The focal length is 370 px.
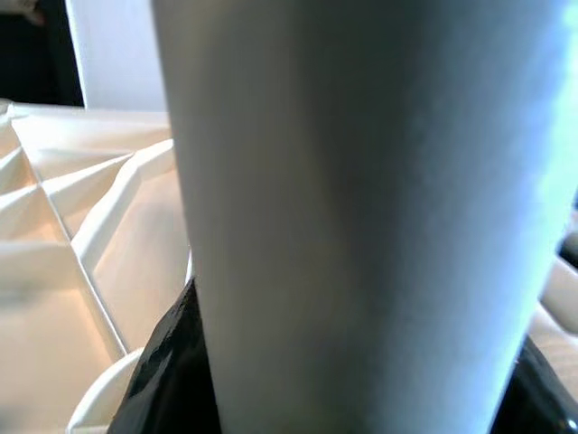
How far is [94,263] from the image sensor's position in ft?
0.779

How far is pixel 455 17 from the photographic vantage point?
0.042 m

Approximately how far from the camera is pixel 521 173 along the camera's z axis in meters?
0.048

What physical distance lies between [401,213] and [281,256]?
0.018m

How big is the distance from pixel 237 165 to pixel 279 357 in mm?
31

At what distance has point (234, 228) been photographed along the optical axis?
0.177ft

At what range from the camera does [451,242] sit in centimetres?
5.0

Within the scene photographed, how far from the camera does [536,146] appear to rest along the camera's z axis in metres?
0.047

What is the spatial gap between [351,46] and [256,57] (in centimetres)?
1.2

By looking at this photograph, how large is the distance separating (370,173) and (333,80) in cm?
1.3

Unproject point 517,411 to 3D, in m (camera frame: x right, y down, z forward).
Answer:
(0.038, 0.033, 0.061)

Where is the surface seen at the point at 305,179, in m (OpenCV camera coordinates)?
(0.002, -0.004, 0.049)

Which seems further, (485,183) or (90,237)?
(90,237)

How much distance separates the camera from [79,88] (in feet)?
1.919

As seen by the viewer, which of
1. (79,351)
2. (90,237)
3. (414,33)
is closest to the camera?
(414,33)

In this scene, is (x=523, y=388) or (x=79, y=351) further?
(x=79, y=351)

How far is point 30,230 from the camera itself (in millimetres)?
265
